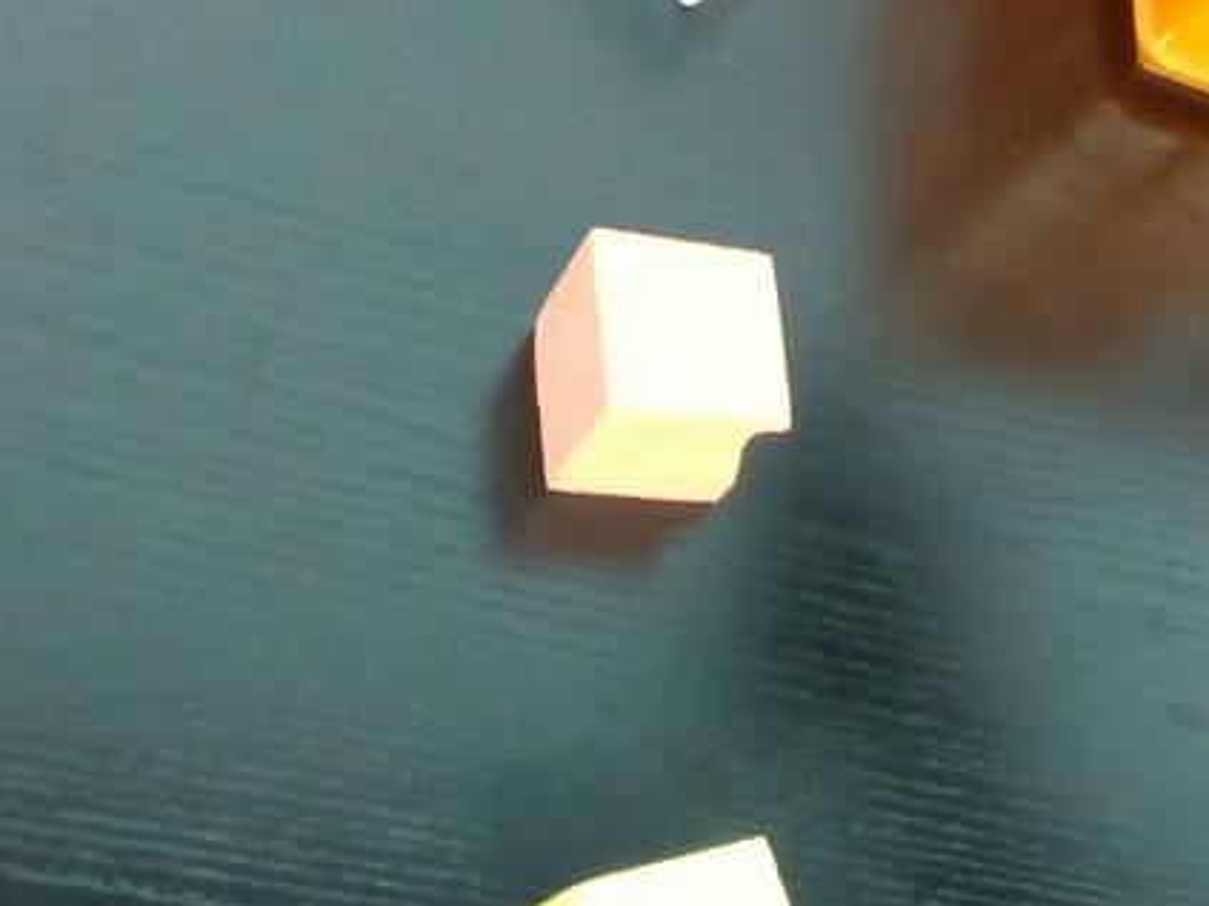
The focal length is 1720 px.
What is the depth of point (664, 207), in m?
0.381
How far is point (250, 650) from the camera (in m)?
0.305
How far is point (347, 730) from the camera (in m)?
0.308
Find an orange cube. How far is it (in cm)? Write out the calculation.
Position in the image: (658, 332)
Edges: (663, 238), (663, 498)
Apparent size = 498 - 238 = 260 px
Actual size: about 5.2 cm
Distance from the camera = focal length * actual size / apparent size = 1720 * 5.2 / 260 = 34.4 cm
